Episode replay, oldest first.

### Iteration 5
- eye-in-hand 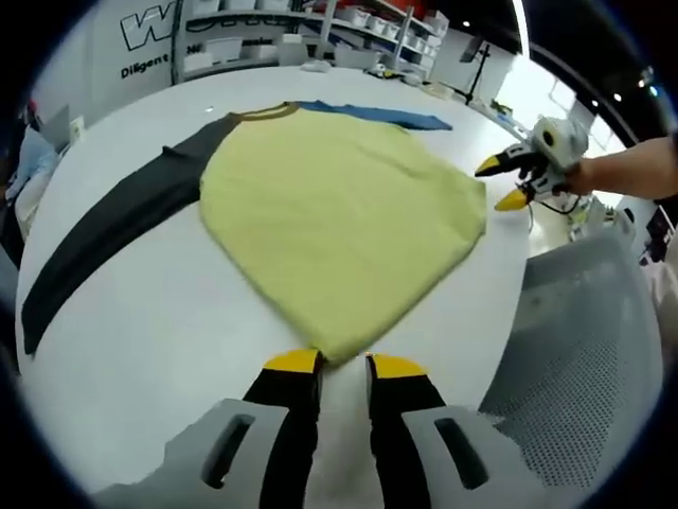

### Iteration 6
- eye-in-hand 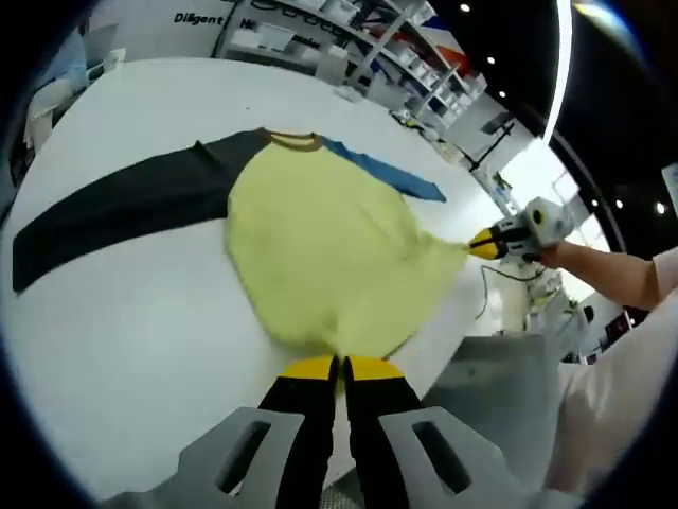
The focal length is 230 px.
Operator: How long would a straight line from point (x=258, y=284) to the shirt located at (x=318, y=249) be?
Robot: That's roughly 3.4 inches.
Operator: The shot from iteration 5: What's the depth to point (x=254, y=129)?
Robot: 10.6 inches from the camera.
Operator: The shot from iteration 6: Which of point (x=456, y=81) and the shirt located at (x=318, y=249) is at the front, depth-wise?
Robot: The shirt located at (x=318, y=249) is nearer.
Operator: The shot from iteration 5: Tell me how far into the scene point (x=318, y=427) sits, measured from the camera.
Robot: Approximately 3.8 inches.
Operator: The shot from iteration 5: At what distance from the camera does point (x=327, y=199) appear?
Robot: 7.9 inches.
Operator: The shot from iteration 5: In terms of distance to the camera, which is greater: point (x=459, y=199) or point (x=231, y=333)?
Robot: Farther: point (x=459, y=199)
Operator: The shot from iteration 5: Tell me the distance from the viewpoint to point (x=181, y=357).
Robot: The depth is 3.9 inches.
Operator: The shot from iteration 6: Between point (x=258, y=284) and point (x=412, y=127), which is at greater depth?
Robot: Probably point (x=412, y=127).
